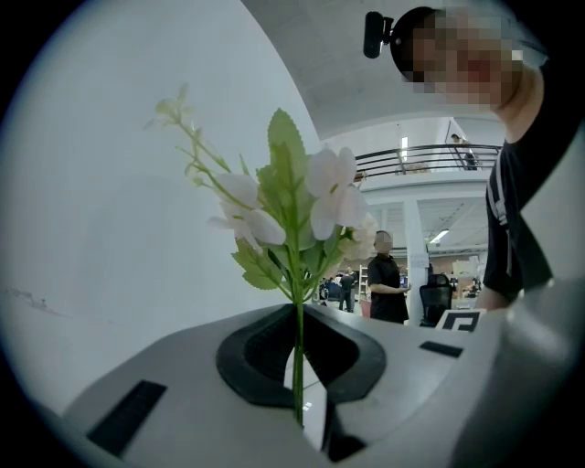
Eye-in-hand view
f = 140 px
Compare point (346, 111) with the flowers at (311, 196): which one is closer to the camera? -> flowers at (311, 196)
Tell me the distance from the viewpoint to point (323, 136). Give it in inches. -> 144.0
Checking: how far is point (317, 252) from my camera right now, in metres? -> 0.094
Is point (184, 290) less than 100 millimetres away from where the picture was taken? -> no
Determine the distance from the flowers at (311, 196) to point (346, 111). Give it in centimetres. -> 453.4
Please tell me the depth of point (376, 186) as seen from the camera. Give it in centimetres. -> 224.8
